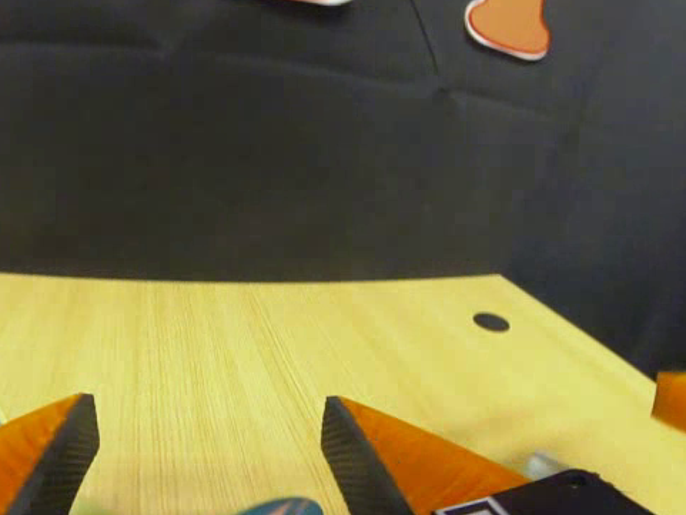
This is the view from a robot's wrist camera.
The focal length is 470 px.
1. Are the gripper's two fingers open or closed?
Open, spread apart
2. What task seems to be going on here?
A gripper seems to be positioned over a tabletop to handle the objects on it.
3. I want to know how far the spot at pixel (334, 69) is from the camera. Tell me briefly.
Approximately 45.1 cm.
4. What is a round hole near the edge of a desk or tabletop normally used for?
It is normally used to pass cables through the tabletop.
